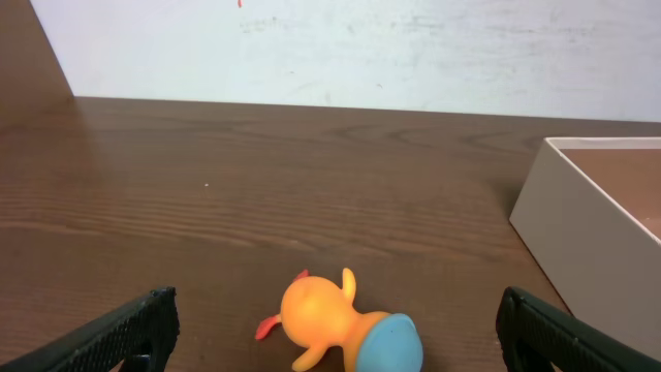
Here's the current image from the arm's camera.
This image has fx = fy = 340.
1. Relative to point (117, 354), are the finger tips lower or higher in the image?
Higher
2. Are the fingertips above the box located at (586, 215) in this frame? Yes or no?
No
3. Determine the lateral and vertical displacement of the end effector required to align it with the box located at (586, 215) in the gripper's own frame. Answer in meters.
0.193 m right / 0.059 m down
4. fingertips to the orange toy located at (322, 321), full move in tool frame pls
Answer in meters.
0.007 m left / 0.104 m down / 0.088 m forward
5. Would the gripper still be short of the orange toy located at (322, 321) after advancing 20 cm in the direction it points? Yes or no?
No
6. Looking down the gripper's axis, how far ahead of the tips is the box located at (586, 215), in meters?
~0.148 m
